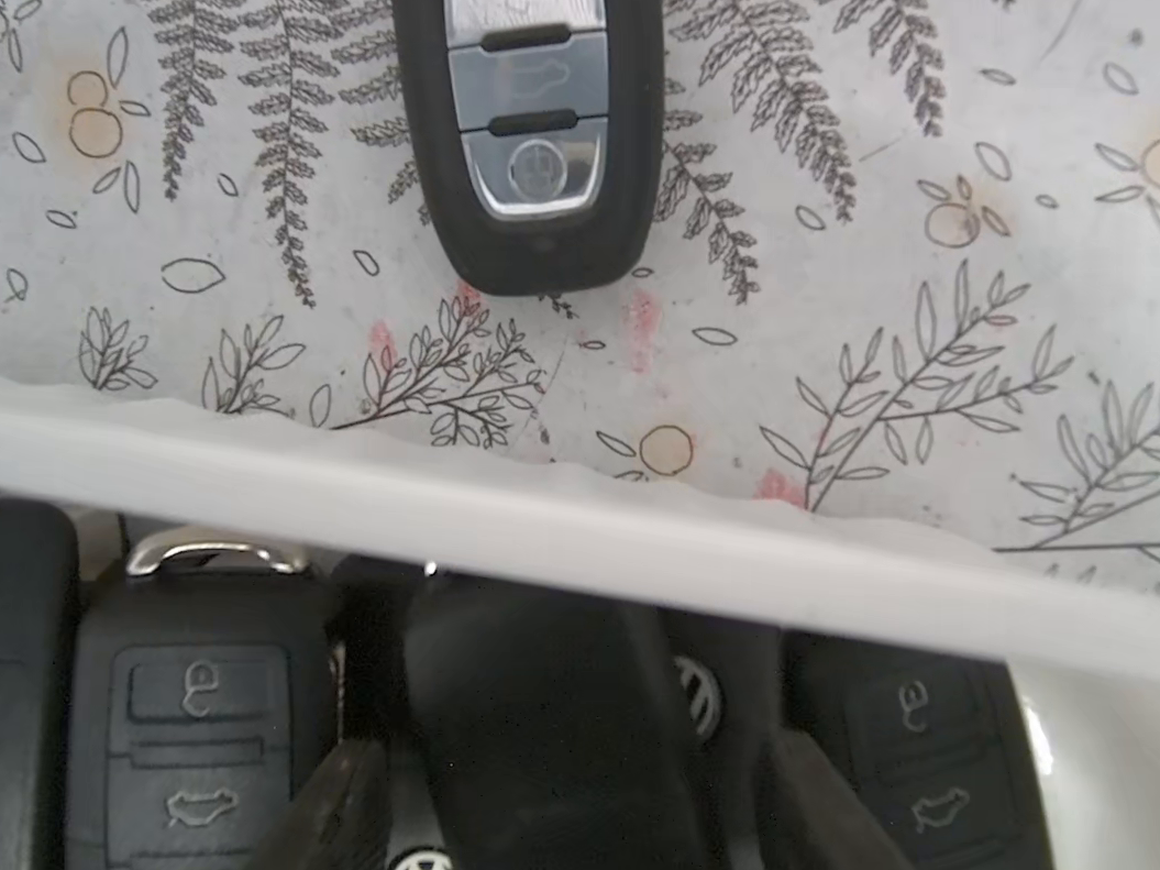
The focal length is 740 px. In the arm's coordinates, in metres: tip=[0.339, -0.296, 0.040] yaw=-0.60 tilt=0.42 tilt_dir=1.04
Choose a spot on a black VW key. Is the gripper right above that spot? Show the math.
Black VW key: at (577, 838)
Where the gripper would land: (560, 768)
Offset right in the picture ≈ 0.003 m
Offset up in the picture ≈ -0.001 m
Picture right, in the arm's axes = (cos(yaw), sin(yaw)) = (cos(-0.60), sin(-0.60)) = (0.825, -0.565)
Picture up, in the arm's axes = (-sin(yaw), cos(yaw)) = (0.565, 0.825)
Move = offset right × picture right + offset up × picture up = 0.003 × (0.825, -0.565) + (-0.001) × (0.565, 0.825) = (0.002, -0.003) m
Target = tip + move = (0.339, -0.296) + (0.002, -0.003) = (0.341, -0.299) m
Distance to move = √(0.002² + (-0.003)²) = 0.004 m
Lined up (within 0.02 m)? 0.004 < 0.02, so yes
